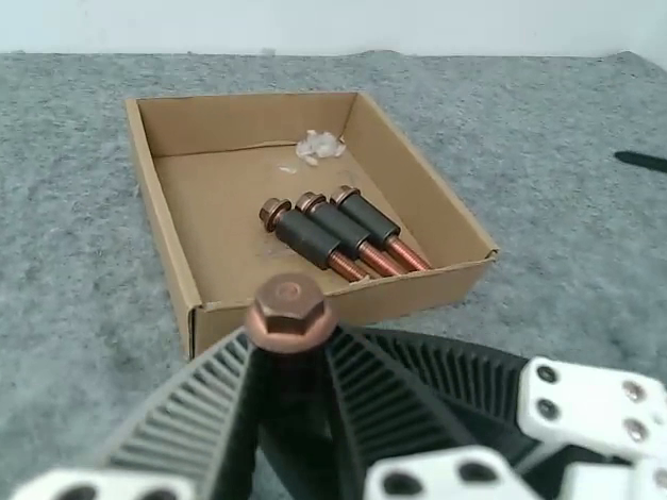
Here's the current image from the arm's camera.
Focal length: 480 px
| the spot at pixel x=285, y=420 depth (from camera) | 13cm. |
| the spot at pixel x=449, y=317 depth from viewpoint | 32cm. |
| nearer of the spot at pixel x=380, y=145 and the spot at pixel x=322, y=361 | The spot at pixel x=322, y=361. |
